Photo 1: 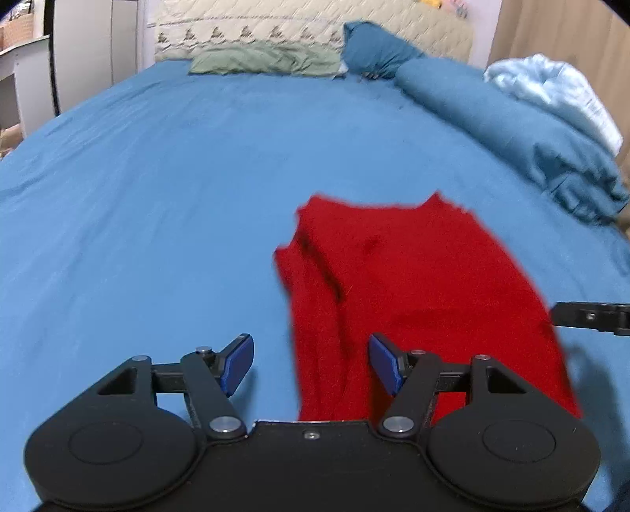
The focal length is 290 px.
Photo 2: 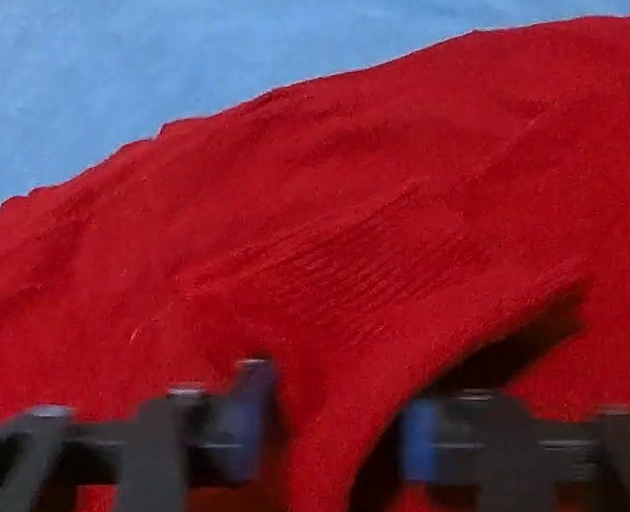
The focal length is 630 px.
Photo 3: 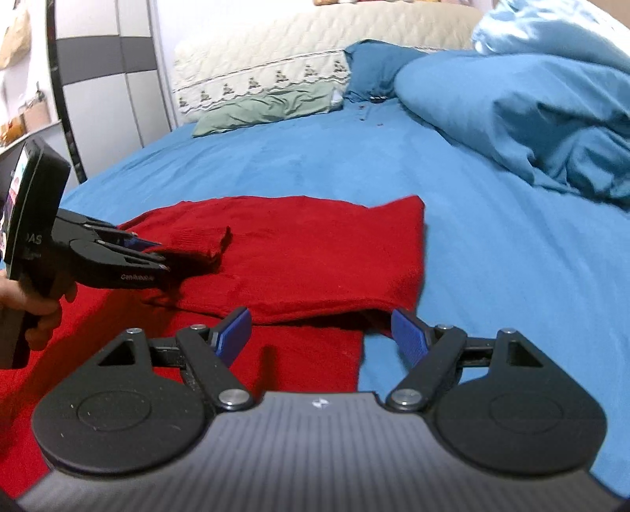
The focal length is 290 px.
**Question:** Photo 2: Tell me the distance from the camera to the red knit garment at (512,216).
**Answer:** Roughly 17.8 cm

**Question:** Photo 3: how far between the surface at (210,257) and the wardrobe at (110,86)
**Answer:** Roughly 170.4 cm

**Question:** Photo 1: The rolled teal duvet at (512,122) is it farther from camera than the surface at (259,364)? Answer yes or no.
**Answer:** Yes

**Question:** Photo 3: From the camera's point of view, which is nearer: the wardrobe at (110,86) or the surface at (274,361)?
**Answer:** The surface at (274,361)

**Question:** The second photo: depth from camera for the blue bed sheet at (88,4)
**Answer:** Roughly 45.6 cm

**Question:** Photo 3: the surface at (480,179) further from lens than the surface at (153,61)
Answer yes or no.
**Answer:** No

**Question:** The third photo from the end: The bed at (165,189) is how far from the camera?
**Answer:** Roughly 30.6 cm

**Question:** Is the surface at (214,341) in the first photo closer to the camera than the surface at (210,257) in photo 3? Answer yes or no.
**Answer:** Yes

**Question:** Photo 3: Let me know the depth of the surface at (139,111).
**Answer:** Roughly 143.8 cm

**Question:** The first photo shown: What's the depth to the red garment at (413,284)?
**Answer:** Roughly 20.7 cm

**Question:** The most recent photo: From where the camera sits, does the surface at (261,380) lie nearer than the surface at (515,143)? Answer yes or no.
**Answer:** Yes

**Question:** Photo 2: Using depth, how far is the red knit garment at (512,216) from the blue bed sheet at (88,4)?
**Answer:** Roughly 41.4 cm

